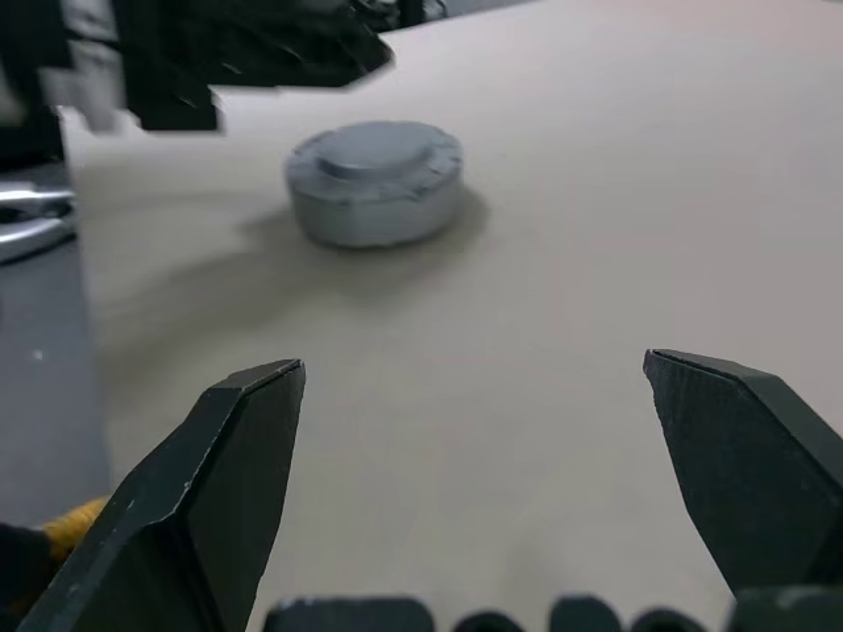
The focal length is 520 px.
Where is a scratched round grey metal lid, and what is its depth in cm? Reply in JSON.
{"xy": [378, 183], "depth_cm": 24.2}
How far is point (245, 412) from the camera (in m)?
0.074
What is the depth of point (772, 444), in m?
0.068
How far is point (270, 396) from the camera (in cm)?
8.3
